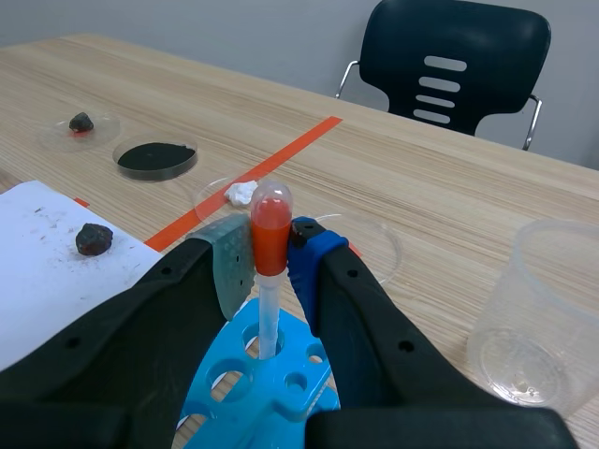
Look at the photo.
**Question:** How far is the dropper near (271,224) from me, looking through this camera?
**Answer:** 0.112 metres

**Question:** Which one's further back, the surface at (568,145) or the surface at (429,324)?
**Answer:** the surface at (568,145)

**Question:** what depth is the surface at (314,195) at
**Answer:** 0.370 metres

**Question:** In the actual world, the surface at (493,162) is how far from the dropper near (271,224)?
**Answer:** 0.413 metres

